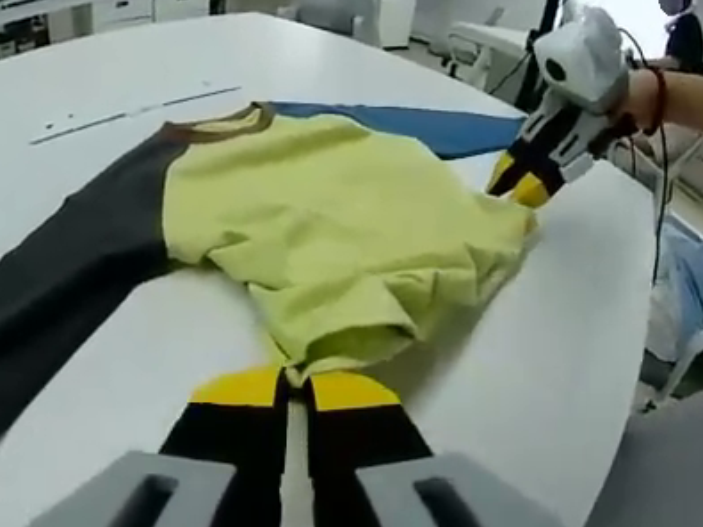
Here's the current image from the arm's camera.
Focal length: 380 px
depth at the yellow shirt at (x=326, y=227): 26.8 centimetres
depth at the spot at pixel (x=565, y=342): 24.8 centimetres
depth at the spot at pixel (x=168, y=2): 165.9 centimetres
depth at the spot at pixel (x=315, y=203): 28.8 centimetres
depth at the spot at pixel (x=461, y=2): 384.1 centimetres
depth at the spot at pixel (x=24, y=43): 244.4 centimetres
